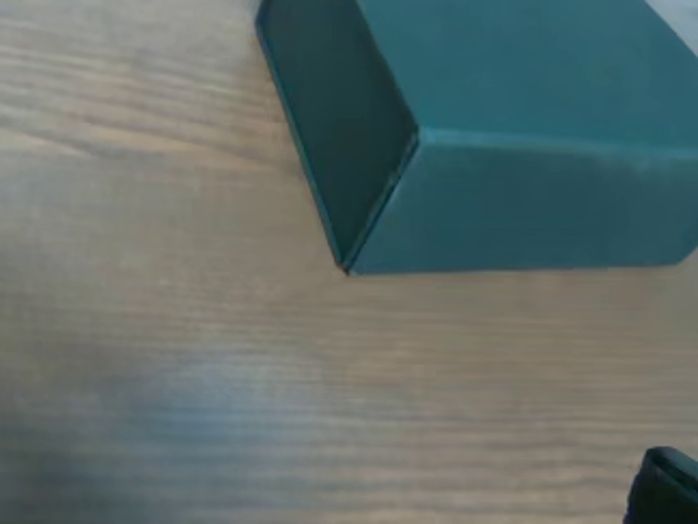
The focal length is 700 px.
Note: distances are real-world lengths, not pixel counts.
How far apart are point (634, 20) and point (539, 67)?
0.355 ft

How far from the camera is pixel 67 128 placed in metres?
0.30

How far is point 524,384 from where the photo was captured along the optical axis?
0.987 ft

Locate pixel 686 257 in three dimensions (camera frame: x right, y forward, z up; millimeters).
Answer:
(188, 403, 3)

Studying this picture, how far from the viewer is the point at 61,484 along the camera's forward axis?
20.9 cm

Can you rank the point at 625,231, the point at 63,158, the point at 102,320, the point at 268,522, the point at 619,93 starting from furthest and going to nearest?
the point at 625,231 → the point at 619,93 → the point at 63,158 → the point at 102,320 → the point at 268,522

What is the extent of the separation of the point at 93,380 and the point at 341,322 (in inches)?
3.94

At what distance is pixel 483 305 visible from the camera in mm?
322

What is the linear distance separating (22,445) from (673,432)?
10.35 inches

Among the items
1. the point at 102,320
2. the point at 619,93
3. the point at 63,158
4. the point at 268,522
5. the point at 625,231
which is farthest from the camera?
the point at 625,231

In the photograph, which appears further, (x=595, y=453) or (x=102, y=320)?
(x=595, y=453)

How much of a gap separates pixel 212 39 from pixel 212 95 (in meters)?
0.05

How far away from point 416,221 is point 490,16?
0.11 metres

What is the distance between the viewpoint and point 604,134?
28.6 cm

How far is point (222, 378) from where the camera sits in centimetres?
25.2

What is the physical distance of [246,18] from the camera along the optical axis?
0.40m

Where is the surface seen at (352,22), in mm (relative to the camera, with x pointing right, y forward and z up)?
(1, 290, 100)

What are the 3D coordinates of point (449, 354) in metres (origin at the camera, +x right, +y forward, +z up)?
(0.041, 0.296, -0.038)

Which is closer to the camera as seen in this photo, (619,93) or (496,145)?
(496,145)

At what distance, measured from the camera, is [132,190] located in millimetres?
291

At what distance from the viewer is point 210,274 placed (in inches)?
10.94

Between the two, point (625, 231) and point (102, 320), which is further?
point (625, 231)

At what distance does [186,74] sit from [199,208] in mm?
92
